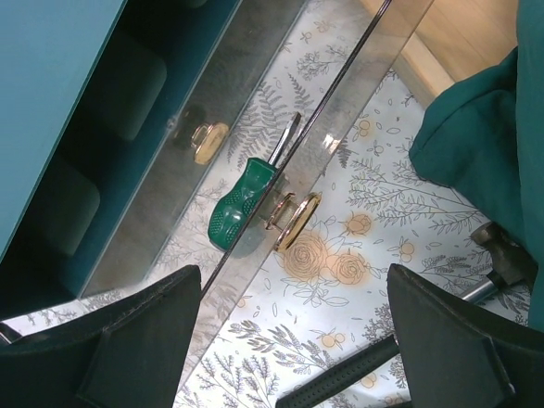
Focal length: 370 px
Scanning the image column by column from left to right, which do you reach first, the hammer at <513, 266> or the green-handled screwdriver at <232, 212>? The green-handled screwdriver
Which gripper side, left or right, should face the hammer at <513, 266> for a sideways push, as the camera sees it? Right
